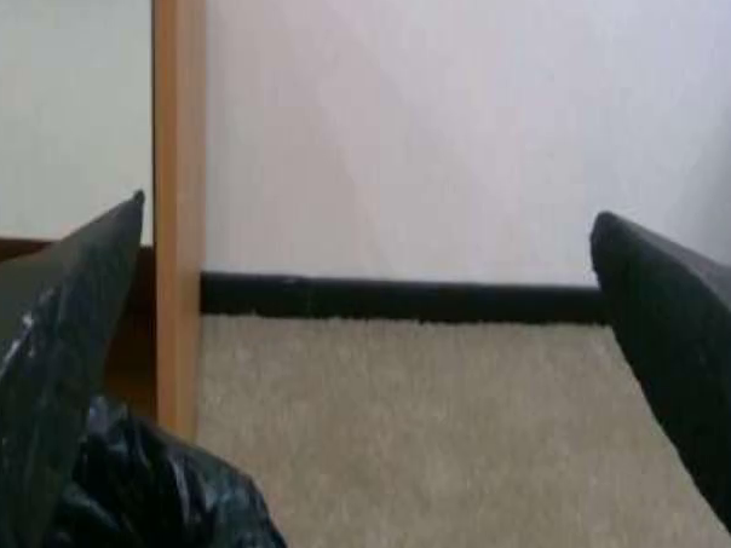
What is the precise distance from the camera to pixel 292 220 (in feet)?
2.580

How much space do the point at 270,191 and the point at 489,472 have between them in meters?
0.369

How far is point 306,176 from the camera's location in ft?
2.519

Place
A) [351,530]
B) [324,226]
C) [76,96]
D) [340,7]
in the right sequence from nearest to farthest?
[76,96]
[351,530]
[340,7]
[324,226]

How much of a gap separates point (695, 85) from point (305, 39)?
0.539m

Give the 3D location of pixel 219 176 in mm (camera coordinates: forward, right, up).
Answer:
(744, -188, 95)

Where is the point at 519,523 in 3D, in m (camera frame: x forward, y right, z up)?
(0.639, 0.158, -0.193)

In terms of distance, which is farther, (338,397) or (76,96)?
(338,397)

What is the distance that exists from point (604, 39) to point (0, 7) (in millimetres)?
719

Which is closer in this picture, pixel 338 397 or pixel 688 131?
pixel 338 397

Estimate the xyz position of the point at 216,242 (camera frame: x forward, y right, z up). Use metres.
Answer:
(0.777, -0.201, 0.032)

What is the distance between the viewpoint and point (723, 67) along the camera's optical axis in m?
0.832

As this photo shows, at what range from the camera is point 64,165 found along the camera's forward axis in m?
0.310

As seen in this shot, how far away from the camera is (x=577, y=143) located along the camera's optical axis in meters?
0.832

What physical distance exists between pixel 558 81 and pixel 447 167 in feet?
0.549

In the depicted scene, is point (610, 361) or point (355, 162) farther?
point (610, 361)

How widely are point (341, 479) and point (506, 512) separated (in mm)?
175

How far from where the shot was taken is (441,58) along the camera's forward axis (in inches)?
29.44

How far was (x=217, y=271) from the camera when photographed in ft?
2.592

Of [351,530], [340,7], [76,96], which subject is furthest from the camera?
[340,7]

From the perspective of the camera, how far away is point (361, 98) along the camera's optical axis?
29.37 inches

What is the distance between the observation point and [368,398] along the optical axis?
73.4 cm

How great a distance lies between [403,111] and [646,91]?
33.8 centimetres
